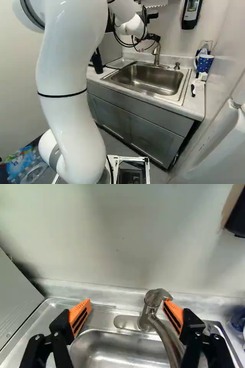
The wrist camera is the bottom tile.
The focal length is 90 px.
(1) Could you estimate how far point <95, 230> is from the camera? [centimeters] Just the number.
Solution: 25.8
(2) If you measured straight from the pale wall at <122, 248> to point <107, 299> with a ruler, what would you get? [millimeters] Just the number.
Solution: 250
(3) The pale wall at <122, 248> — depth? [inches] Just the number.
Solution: 11.1
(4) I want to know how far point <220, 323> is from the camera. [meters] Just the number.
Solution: 0.367
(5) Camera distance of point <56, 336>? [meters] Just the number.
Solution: 0.100
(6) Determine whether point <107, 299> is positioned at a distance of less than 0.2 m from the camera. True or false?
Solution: False
